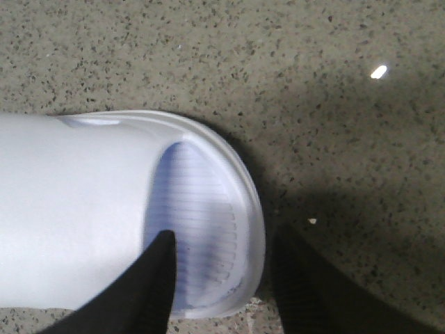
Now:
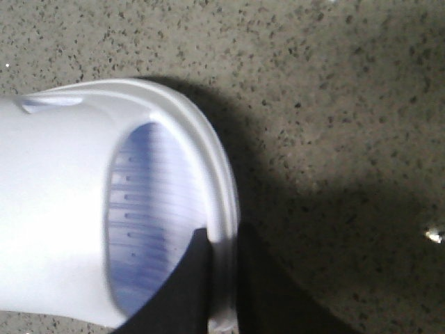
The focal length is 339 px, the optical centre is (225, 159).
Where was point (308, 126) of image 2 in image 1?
[248, 127]
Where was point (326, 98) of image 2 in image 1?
[260, 106]
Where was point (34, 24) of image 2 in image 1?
[6, 53]
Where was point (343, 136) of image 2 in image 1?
[274, 133]
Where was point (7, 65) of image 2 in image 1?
out of view
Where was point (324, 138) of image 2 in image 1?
[260, 135]
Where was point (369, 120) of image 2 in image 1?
[290, 120]
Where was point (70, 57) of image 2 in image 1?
[42, 81]
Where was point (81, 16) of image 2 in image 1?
[54, 47]
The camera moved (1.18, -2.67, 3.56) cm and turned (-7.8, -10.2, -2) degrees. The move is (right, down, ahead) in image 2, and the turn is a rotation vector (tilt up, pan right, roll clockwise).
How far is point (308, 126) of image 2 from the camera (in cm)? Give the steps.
Match in image 1: (248, 127)
Lens distortion: small
Without the rotation = (248, 127) rotated by (7.8, 10.2, 2) degrees = (313, 80)
Disparity in y = 80 - 126 = -46 px
Pixels from centre = 80 - 159 = -79 px
Depth = (focal length · move down - pixels from centre · move ahead) / disparity = (339 · (-2.67) - (-79) · 3.56) / (-46) = (-905.13 - (-281.24)) / (-46) = -623.89 / (-46) = 13.6 cm
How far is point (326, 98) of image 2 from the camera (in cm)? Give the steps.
Match in image 1: (260, 106)
Lens distortion: small
Without the rotation = (260, 106) rotated by (7.8, 10.2, 2) degrees = (328, 57)
Disparity in y = 57 - 98 = -41 px
Pixels from centre = 57 - 159 = -102 px
Depth = (focal length · move down - pixels from centre · move ahead) / disparity = (339 · (-2.67) - (-102) · 3.56) / (-41) = (-905.13 - (-363.12)) / (-41) = -542.01 / (-41) = 13.2 cm
